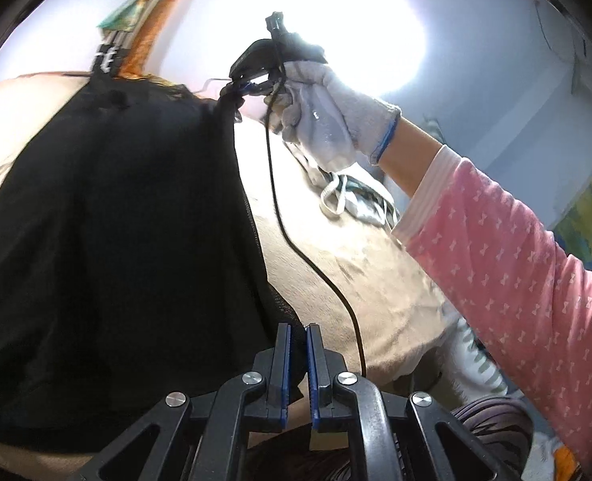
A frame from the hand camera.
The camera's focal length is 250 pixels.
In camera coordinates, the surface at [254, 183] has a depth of 31 cm.
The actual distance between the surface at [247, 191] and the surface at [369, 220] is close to 28 cm.
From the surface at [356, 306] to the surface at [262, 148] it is 31 cm.
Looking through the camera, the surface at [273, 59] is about 18 cm away.
